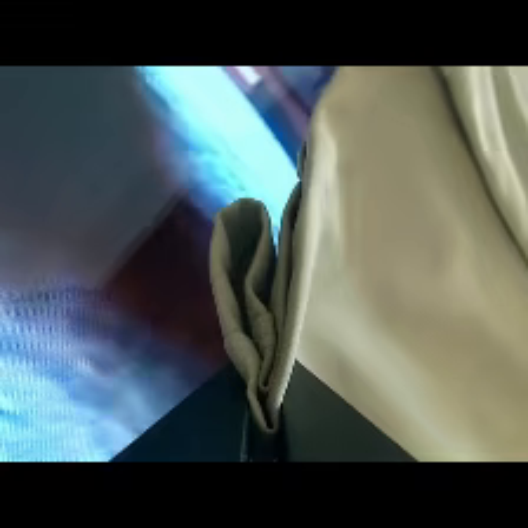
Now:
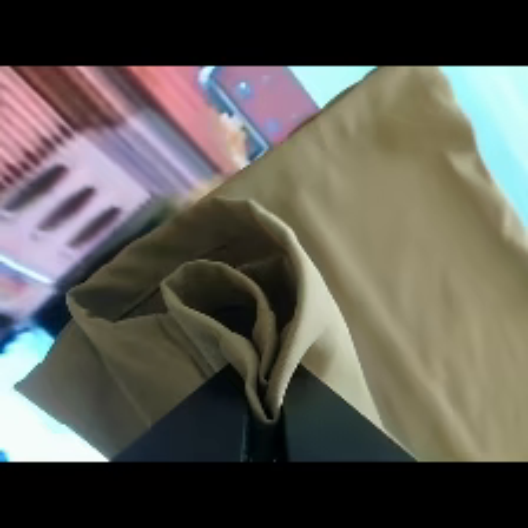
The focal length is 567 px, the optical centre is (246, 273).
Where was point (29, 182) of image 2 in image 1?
out of view
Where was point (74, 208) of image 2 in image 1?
out of view
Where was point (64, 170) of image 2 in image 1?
out of view
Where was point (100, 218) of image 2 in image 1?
out of view
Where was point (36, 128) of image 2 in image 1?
out of view
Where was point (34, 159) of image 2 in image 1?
out of view
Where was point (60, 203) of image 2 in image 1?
out of view
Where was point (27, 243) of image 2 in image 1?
out of view
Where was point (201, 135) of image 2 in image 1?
out of view
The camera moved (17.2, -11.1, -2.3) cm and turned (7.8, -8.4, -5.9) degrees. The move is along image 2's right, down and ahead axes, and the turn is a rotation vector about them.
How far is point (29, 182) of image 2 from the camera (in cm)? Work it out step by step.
In image 1: out of view, so can't triangulate
Depth: about 23.3 cm
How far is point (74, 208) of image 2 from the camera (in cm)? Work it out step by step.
In image 1: out of view, so can't triangulate
Depth: about 24.1 cm
